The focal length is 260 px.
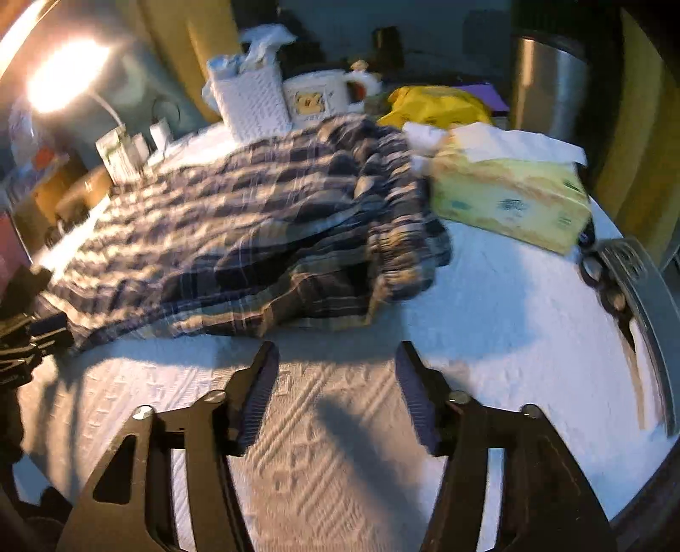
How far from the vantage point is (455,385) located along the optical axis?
0.376ft

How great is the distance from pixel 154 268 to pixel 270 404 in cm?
14.2

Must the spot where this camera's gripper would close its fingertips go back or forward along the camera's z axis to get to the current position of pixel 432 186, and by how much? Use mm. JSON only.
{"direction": "forward", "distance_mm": 35}

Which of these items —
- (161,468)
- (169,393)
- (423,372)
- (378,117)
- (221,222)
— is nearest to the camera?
(161,468)

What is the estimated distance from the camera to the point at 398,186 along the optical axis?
0.157 meters

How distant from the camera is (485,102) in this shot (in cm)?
30.4

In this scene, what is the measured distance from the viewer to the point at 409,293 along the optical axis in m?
0.124

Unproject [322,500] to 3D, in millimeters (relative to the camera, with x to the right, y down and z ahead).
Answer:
(-6, 104, 89)

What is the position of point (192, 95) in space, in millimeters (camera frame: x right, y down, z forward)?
(-265, -337, 344)

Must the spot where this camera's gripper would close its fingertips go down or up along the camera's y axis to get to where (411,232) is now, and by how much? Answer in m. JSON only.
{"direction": "up", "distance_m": 0.060}

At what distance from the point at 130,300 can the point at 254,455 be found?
14.5 cm

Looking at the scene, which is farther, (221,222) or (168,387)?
(221,222)

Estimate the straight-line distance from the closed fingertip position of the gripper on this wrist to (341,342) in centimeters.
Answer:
1.1

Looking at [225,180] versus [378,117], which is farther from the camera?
[378,117]

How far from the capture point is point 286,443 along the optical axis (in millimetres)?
109

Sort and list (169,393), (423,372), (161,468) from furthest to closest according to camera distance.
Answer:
(169,393) → (423,372) → (161,468)

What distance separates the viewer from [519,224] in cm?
14.5

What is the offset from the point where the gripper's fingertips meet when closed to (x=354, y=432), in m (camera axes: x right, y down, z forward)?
(0.008, 0.037, -0.020)

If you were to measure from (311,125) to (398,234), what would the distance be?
11.75 inches

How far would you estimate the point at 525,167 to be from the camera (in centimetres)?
12.7

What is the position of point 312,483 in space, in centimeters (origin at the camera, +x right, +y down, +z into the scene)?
(-1.1, 9.7, 9.5)

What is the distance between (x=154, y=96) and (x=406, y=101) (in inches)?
17.22

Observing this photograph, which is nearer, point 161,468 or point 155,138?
point 161,468

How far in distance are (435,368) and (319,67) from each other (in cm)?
61.2

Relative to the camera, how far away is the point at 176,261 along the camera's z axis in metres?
0.168

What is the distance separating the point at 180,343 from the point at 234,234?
0.085m

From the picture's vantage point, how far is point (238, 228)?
0.561ft
